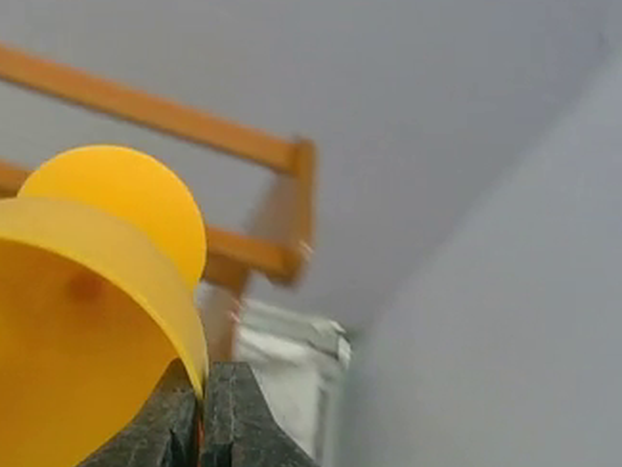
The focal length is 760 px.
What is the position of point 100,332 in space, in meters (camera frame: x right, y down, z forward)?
(-0.054, 0.025, 0.190)

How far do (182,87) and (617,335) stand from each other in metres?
0.36

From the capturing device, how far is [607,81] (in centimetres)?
55.0

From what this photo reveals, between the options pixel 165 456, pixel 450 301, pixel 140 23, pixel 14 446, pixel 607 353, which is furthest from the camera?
pixel 450 301

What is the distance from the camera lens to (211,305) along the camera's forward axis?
57.4cm

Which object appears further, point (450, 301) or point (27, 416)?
point (450, 301)

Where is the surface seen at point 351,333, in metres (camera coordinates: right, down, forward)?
(0.042, 0.109, 0.814)

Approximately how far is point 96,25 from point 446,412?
39.9 centimetres

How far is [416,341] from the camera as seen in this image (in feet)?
2.25

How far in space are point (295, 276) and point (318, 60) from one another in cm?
21.1

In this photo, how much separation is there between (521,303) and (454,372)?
0.09m

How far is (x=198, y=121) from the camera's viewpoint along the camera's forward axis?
1.543 feet

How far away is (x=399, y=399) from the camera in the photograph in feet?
2.22

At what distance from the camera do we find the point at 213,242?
0.42 meters

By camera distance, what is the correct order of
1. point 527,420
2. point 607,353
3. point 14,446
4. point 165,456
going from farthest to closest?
1. point 527,420
2. point 607,353
3. point 14,446
4. point 165,456

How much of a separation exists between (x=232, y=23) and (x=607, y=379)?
34.5 centimetres

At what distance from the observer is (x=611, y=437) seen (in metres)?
0.42

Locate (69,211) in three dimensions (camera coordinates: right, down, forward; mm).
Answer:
(-50, -5, 155)

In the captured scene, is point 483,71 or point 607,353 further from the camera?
point 483,71

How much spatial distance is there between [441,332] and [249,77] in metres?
0.27

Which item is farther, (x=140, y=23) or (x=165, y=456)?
(x=140, y=23)

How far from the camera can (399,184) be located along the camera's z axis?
65.6cm

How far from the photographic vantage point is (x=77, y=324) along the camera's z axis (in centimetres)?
19.0
